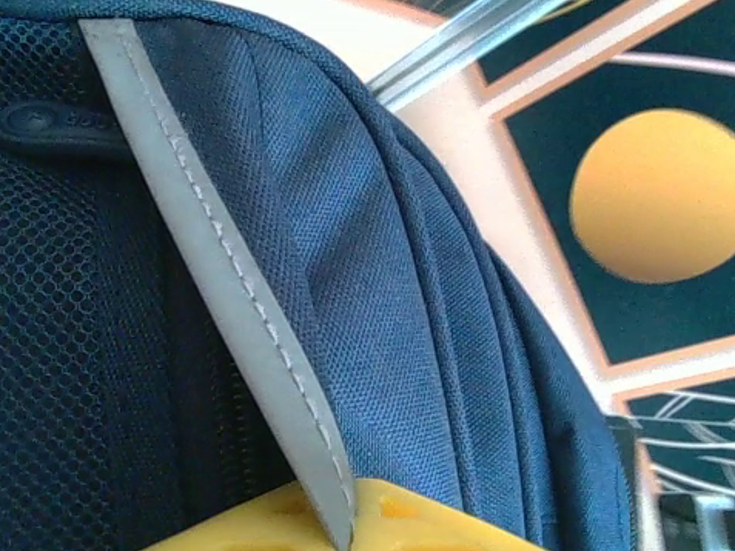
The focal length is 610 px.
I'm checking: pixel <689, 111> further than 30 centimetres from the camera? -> yes
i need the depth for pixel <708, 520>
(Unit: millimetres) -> It's roughly 355 millimetres from the lens.
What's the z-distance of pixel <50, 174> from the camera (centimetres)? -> About 9.3 centimetres from the camera.
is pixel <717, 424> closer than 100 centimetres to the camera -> yes
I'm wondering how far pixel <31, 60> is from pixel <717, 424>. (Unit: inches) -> I'd say 28.6 inches.
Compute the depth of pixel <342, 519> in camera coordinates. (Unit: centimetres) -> Looks like 7.4 centimetres.
